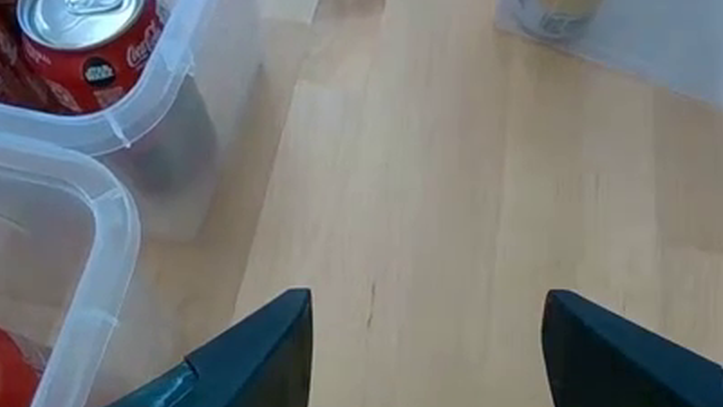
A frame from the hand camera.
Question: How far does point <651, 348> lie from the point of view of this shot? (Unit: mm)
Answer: around 79 millimetres

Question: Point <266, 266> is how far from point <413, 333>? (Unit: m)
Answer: around 0.090 metres

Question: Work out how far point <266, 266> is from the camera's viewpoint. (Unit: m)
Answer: around 0.332 metres

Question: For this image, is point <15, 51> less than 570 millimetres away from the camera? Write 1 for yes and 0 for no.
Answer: 1

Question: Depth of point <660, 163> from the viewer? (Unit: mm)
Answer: around 368 millimetres

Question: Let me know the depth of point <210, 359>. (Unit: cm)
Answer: around 7.5 centimetres

